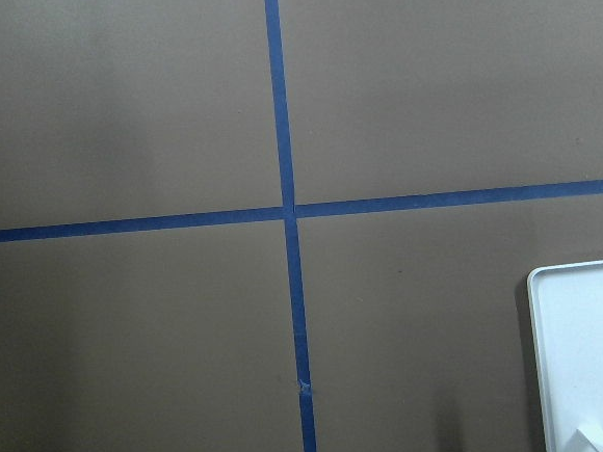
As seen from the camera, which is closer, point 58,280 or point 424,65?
point 424,65

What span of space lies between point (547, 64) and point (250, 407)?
332mm

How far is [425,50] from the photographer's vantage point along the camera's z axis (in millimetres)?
346

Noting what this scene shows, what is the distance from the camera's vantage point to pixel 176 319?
1.244ft

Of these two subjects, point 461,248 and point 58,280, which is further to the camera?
point 58,280

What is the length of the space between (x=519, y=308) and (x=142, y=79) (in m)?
0.329

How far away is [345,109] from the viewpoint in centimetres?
35.6

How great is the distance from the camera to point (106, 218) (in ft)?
1.254

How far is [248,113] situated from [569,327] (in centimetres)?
27.9

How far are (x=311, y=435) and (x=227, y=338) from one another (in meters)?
0.098

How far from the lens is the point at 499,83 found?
1.120 ft

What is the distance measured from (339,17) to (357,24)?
14 millimetres

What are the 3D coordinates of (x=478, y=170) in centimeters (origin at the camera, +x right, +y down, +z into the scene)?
(12.6, -3.9, 34.6)

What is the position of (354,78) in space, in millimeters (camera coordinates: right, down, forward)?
(38, -108, 354)

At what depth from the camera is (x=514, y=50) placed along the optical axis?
33.9 centimetres

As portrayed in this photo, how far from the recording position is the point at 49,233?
0.388 m

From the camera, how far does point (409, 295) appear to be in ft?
1.171

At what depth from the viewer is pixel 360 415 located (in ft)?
1.200

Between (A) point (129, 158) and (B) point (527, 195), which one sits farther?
(A) point (129, 158)

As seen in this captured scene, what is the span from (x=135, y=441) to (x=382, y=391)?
0.661ft

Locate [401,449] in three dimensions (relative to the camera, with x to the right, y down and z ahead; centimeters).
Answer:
(7.5, 16.8, 36.3)
